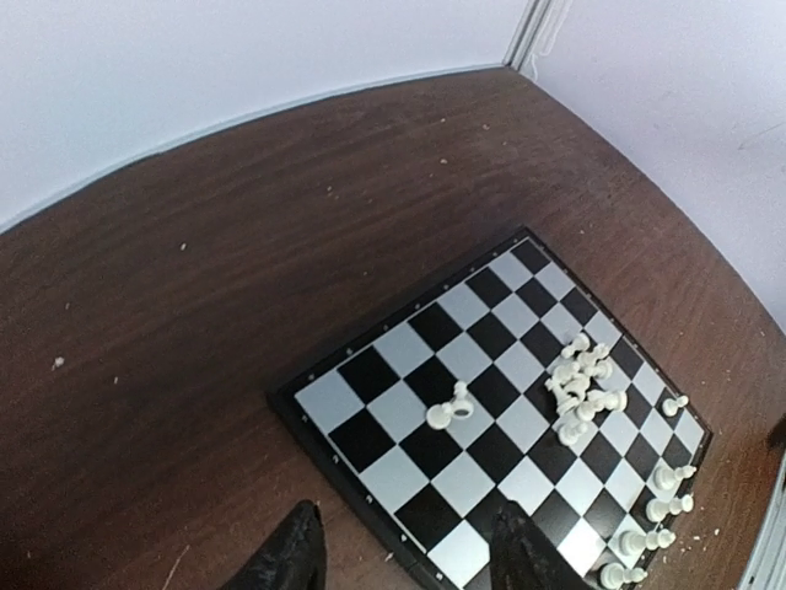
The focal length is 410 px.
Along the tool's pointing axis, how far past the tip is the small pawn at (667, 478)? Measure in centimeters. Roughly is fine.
12 centimeters
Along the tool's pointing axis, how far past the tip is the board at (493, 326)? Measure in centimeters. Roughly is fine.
22 centimeters
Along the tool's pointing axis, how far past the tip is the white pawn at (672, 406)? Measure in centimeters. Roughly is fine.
18 centimeters
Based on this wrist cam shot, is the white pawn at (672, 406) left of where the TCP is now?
no
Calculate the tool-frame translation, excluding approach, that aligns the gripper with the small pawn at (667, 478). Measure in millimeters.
207 millimeters to the right, then 147 millimeters down
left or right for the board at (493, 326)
right
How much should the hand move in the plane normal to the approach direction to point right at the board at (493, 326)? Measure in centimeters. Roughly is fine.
6 centimeters to the right, then 6 centimeters down
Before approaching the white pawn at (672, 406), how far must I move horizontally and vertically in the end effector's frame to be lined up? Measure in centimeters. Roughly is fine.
23 centimeters to the right, then 12 centimeters down
